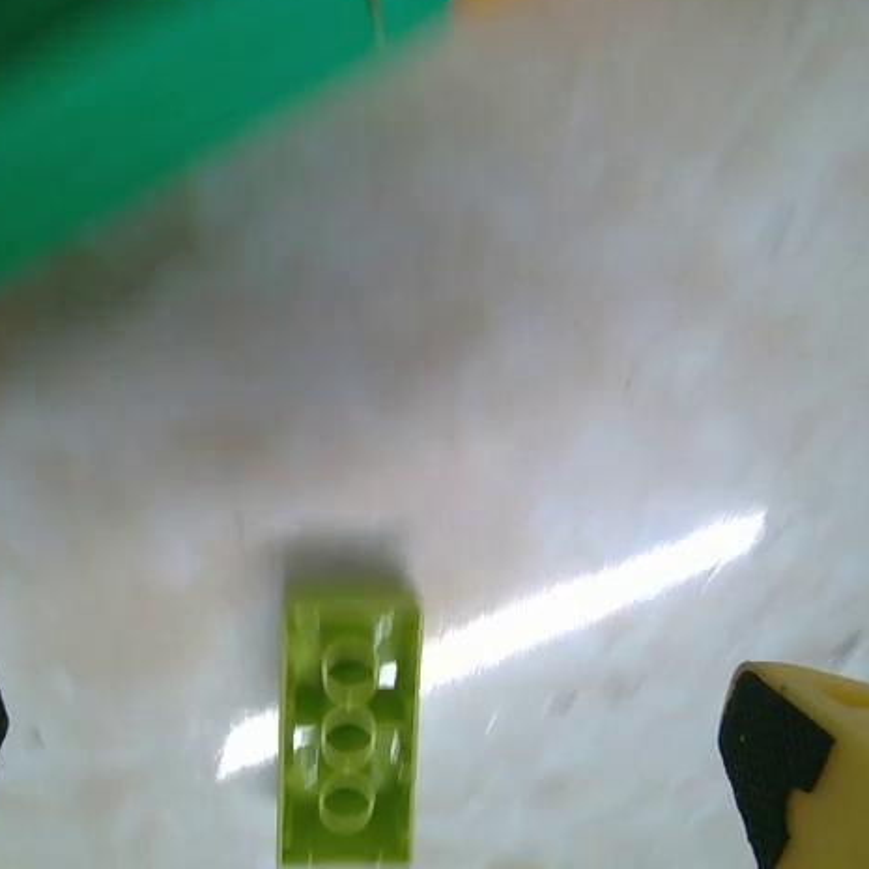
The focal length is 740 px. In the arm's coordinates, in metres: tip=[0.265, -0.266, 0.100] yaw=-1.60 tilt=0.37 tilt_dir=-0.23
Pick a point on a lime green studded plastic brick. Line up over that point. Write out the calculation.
Lime green studded plastic brick: pixel (354, 634)
Where the gripper would land: (328, 532)
Offset right in the picture ≈ 0.006 m
Offset up in the picture ≈ -0.019 m
Picture right, in the arm's axes = (cos(yaw), sin(yaw)) = (cos(-1.60), sin(-1.60)) = (-0.029, -1.000)
Picture up, in the arm's axes = (-sin(yaw), cos(yaw)) = (1.000, -0.029)
Move = offset right × picture right + offset up × picture up = 0.006 × (-0.029, -1.000) + (-0.019) × (1.000, -0.029) = (-0.019, -0.005) m
Target = tip + move = (0.265, -0.266) + (-0.019, -0.005) = (0.246, -0.271) m
Distance to move = √((-0.019)² + (-0.005)²) = 0.01965 m
Already lined up (within 0.02 m)? 0.01965 < 0.02, so yes
